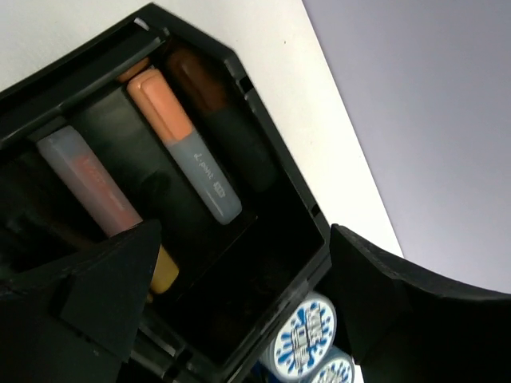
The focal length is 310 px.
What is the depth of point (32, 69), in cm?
17.0
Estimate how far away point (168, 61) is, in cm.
18.7
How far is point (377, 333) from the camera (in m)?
0.090
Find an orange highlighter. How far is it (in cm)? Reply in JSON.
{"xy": [149, 91], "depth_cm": 18.9}
